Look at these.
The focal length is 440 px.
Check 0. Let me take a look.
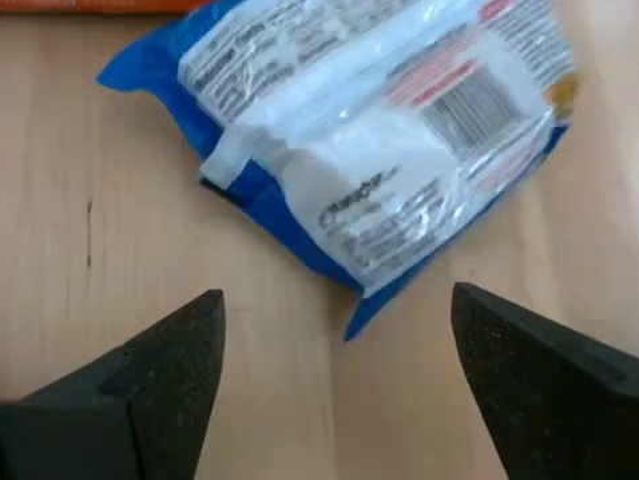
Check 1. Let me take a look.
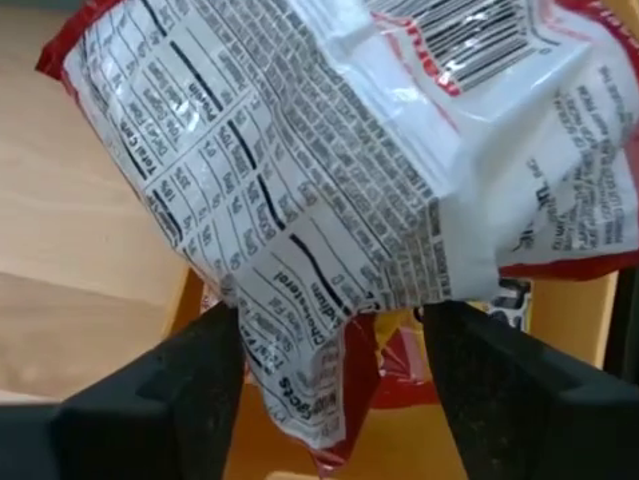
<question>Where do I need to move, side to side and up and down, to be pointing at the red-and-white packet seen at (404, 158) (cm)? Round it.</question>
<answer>Right by 1cm, up by 4cm</answer>
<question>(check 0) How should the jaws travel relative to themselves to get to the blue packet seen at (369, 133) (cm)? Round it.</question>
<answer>Right by 1cm, up by 4cm, forward by 3cm</answer>
